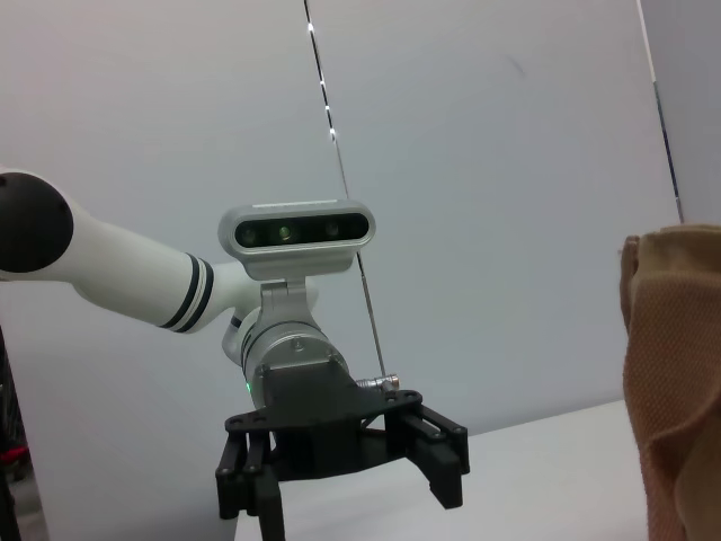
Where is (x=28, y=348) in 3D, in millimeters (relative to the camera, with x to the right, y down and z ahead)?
(-390, 88, 791)

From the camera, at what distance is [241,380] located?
818 mm

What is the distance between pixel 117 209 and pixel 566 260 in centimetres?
55.1

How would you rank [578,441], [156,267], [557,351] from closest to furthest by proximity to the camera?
[156,267]
[578,441]
[557,351]

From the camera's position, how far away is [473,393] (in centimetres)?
86.0

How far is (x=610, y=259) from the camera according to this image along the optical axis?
2.860ft

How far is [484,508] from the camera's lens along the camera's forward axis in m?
0.630

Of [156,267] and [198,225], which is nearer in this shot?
[156,267]

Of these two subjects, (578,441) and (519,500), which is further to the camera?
(578,441)

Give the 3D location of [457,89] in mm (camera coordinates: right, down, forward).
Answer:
(111, -226, 847)

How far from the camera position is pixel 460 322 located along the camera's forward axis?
33.65 inches

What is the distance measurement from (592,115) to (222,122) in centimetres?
45.8

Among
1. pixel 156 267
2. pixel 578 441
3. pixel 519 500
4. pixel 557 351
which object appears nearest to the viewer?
pixel 156 267

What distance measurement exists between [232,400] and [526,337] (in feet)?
1.222

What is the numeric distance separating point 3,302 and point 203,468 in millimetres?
298

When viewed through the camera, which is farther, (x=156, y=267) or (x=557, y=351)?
(x=557, y=351)

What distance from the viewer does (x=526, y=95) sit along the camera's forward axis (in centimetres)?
85.5

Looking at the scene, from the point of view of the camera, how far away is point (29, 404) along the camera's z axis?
79.2cm

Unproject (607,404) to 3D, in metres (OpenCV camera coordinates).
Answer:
(0.304, 0.168, 0.872)

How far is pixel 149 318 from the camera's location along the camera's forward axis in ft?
1.649

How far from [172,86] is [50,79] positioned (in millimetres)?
138

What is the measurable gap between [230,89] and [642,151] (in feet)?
1.703

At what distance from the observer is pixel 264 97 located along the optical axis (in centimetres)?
82.5
